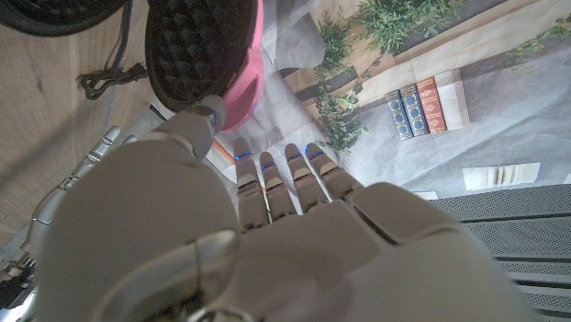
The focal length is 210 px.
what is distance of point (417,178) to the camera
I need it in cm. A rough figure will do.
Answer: 65 centimetres
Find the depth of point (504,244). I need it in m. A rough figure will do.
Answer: 1.06 metres
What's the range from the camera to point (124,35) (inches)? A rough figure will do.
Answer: 11 inches
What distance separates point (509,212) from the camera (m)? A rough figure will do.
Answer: 1.11 metres
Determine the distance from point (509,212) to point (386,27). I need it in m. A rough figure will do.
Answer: 1.30 metres
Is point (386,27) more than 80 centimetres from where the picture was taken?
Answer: no
